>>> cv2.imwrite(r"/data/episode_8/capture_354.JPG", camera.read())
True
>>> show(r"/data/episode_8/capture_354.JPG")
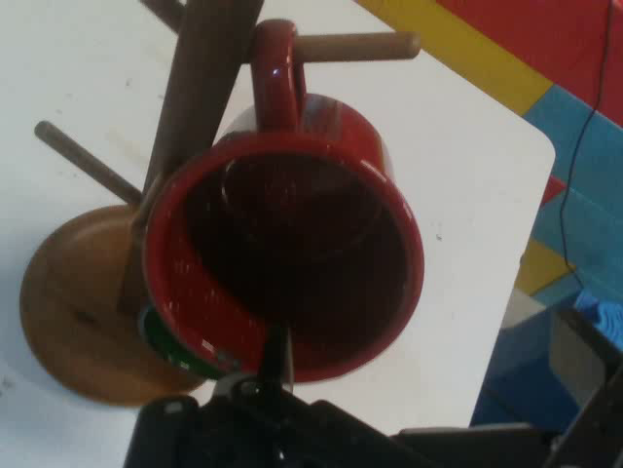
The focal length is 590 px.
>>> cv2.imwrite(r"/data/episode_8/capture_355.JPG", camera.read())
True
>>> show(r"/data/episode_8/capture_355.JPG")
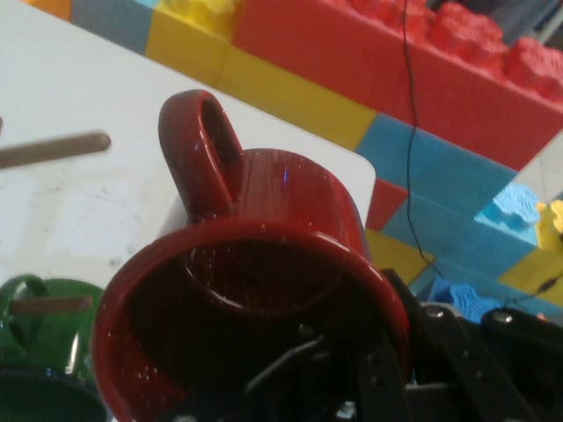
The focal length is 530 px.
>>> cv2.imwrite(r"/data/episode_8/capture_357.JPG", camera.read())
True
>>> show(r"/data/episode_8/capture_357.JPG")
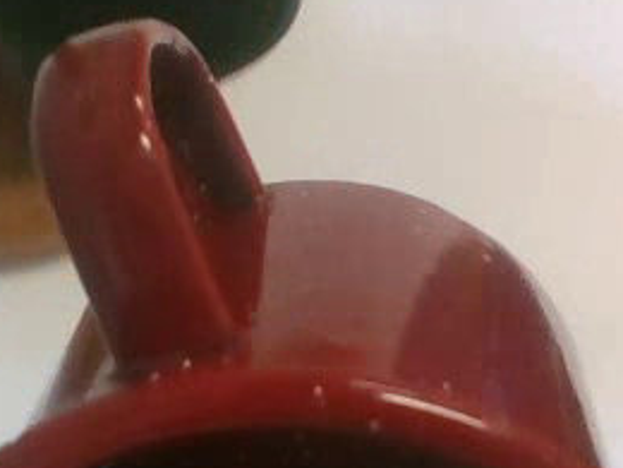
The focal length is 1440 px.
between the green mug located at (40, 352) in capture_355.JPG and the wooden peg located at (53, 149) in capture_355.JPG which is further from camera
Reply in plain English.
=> The green mug.
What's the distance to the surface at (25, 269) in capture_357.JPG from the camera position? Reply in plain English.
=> Estimated at 48.1 cm.
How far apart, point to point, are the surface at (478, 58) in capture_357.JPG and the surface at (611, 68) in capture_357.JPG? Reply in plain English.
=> roughly 4.7 cm
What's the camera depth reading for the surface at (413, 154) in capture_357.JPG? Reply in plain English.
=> Close to 49.8 cm.
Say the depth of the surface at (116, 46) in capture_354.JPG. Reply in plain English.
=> The camera is 53.1 cm from the surface at (116, 46) in capture_354.JPG.
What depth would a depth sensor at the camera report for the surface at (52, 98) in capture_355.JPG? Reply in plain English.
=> I'd say 60.8 cm.
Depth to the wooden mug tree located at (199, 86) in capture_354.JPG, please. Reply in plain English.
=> The depth is 22.2 cm.
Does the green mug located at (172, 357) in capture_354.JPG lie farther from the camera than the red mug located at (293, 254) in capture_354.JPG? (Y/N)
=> Y
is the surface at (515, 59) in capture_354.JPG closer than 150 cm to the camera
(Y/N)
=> Y
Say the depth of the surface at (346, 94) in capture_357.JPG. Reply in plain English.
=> Close to 50.7 cm.
